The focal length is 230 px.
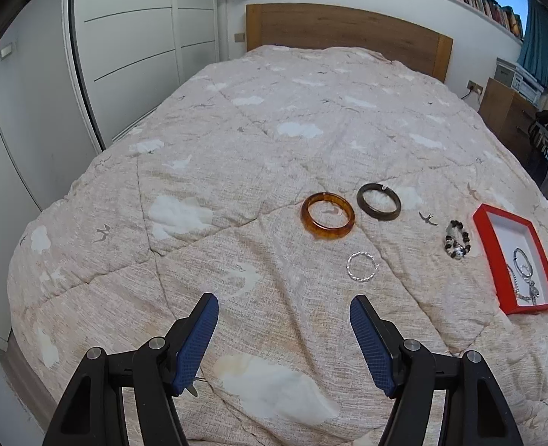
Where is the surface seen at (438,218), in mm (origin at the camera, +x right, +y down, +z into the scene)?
(272, -12, 314)

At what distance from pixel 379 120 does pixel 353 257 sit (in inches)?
19.46

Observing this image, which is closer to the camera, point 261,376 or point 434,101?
point 261,376

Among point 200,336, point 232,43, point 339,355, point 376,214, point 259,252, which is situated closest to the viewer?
point 200,336

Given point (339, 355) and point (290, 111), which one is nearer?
point (339, 355)

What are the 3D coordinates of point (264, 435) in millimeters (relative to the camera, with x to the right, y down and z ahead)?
(-12, 196, 149)

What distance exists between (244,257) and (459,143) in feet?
2.56

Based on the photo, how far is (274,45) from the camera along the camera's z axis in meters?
1.27

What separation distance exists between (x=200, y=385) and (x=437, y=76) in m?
2.10

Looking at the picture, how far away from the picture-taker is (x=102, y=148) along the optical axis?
0.76 m

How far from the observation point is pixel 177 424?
40 millimetres

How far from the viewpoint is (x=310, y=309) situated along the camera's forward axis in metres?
0.24

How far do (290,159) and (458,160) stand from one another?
0.49m

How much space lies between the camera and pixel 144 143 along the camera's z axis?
18.74 inches

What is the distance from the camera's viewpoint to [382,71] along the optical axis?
1.00m

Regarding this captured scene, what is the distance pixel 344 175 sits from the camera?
1.253 feet

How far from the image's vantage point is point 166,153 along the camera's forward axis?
431mm

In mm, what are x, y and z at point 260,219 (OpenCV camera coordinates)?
(-18, -5, 313)

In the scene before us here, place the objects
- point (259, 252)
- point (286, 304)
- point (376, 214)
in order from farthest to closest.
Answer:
point (376, 214) → point (259, 252) → point (286, 304)

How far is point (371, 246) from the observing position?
28.9cm

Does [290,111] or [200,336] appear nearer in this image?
[200,336]

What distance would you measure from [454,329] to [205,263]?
32.9 cm

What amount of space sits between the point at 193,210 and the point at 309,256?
0.578 ft
